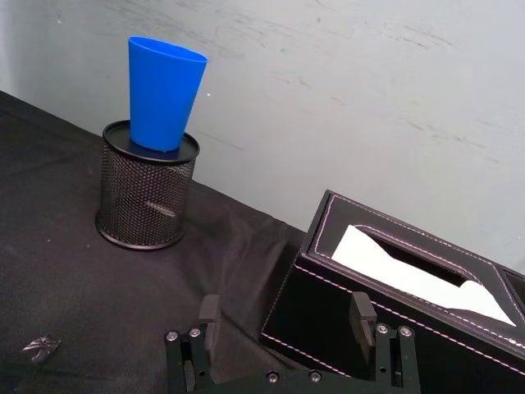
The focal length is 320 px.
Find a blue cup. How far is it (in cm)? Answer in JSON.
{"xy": [166, 71], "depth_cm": 24.1}
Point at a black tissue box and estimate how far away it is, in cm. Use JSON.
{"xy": [471, 352], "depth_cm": 19.9}
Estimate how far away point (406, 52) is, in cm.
57.1
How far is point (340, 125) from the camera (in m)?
0.654
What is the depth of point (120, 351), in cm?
21.8
